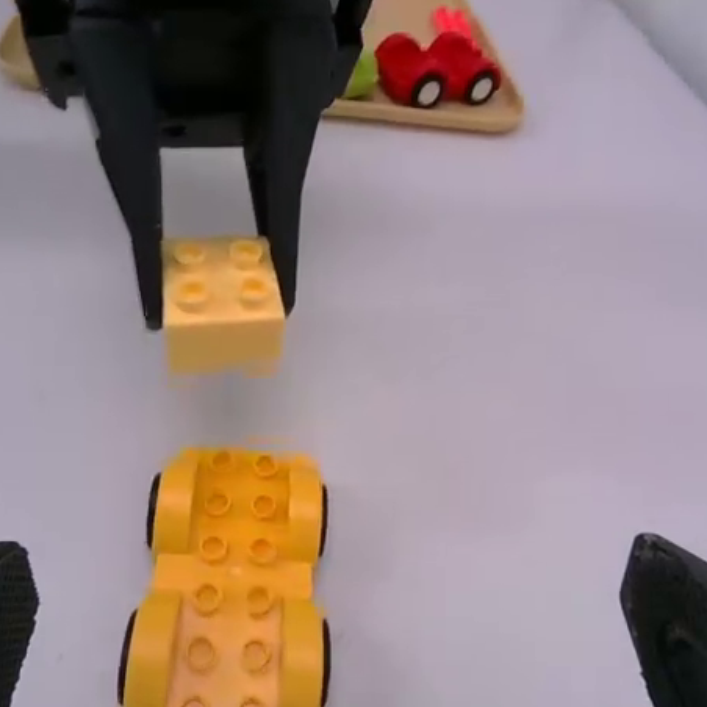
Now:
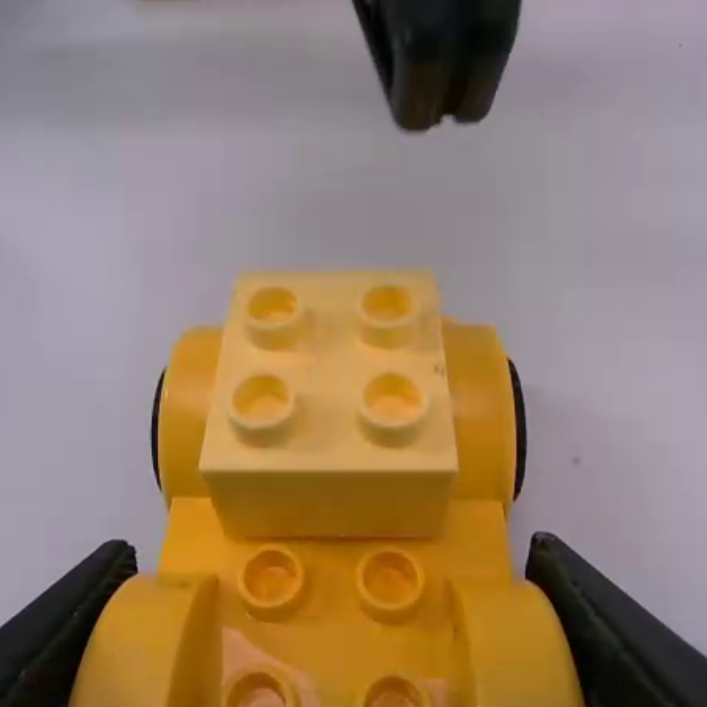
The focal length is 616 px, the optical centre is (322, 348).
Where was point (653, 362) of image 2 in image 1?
[339, 480]
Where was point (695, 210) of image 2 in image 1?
[391, 372]
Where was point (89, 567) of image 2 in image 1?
on the gripper
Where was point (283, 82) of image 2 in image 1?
hidden
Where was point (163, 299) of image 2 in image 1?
[50, 419]
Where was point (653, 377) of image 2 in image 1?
[336, 491]
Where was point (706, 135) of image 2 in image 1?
[415, 310]
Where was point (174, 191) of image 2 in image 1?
[56, 321]
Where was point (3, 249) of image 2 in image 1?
out of view
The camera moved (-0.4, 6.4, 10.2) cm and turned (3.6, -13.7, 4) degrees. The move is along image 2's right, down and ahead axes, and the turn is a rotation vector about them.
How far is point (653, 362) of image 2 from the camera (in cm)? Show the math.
In image 1: (339, 480)
Lens distortion: small
Without the rotation = (339, 480) rotated by (-3.6, 13.7, -4) degrees = (503, 520)
Parallax in y = 520 - 362 = 158 px
Pixels from centre = 520 - 348 = 172 px
Depth = (focal length * move down - pixels from centre * move ahead) / parallax = (616 * 6.4 - 172 * 10.2) / 158 = (3942.4 - 1754.4) / 158 = 2188 / 158 = 13.8 cm
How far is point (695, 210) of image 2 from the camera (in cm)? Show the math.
In image 1: (391, 372)
Lens distortion: small
Without the rotation = (391, 372) rotated by (-3.6, 13.7, -4) degrees = (551, 403)
Parallax in y = 403 - 210 = 193 px
Pixels from centre = 403 - 348 = 55 px
Depth = (focal length * move down - pixels from centre * move ahead) / parallax = (616 * 6.4 - 55 * 10.2) / 193 = (3942.4 - 561) / 193 = 3381.4 / 193 = 17.5 cm
